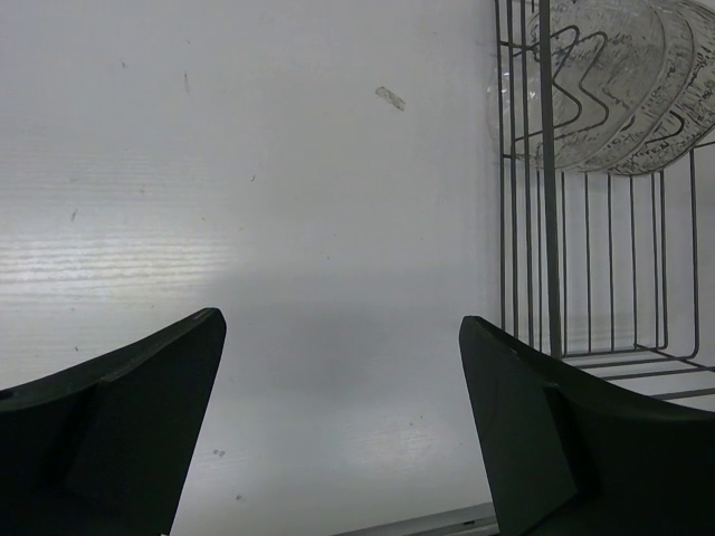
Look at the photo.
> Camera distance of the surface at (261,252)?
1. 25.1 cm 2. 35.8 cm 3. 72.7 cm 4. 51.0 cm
2
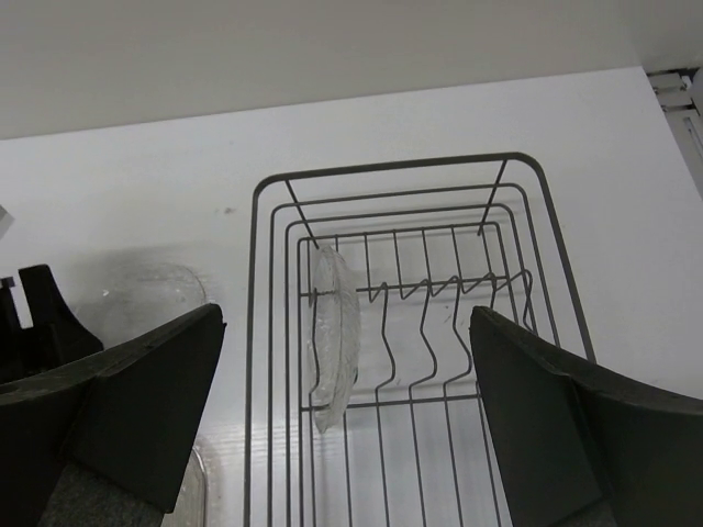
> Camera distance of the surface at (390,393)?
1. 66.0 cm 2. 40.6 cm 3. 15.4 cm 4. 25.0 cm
2
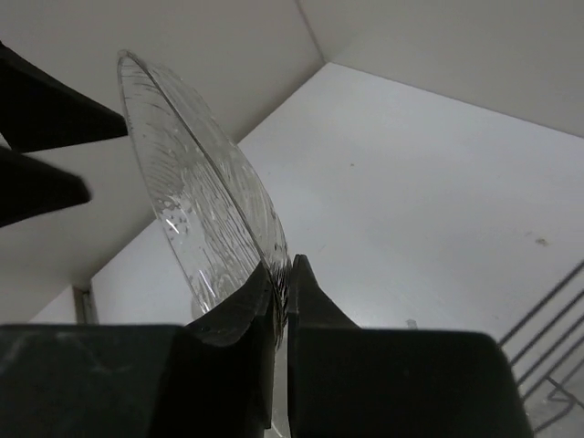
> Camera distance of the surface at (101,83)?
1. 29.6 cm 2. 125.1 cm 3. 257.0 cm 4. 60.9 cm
4
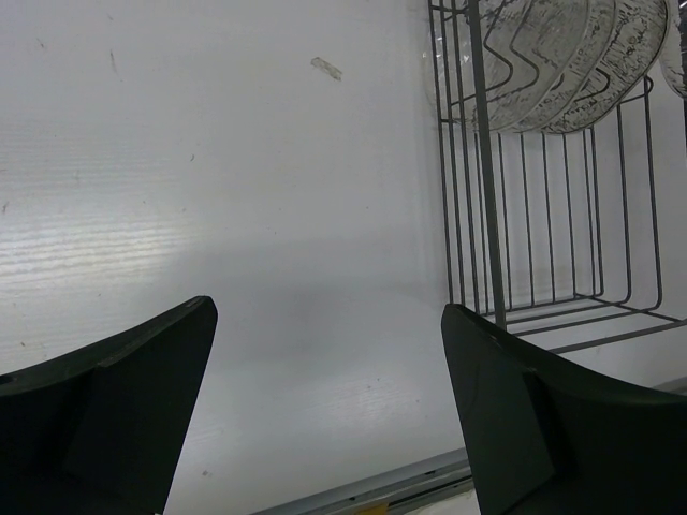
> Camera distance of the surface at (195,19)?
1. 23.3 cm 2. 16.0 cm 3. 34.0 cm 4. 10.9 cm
3
